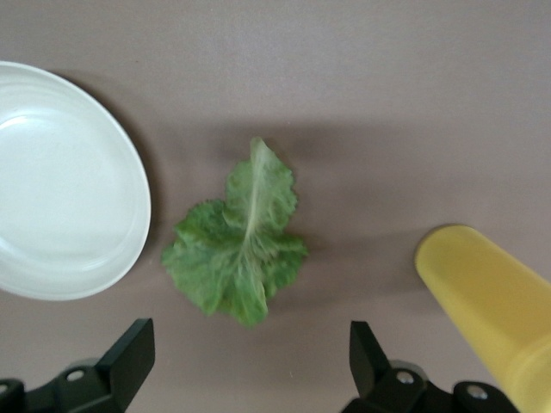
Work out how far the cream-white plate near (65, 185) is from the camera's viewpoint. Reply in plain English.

It's about 28.7 cm away.

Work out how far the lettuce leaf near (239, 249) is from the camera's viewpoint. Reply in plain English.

It's about 29.1 cm away.

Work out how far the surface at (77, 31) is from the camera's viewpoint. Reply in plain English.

It's about 25.1 cm away.

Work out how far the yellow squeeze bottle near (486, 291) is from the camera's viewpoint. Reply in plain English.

It's about 21.1 cm away.

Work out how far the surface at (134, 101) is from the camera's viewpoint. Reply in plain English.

It's about 26.7 cm away.

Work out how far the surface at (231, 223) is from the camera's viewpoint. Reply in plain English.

It's about 28.3 cm away.

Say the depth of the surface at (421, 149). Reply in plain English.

Looks like 27.4 cm.

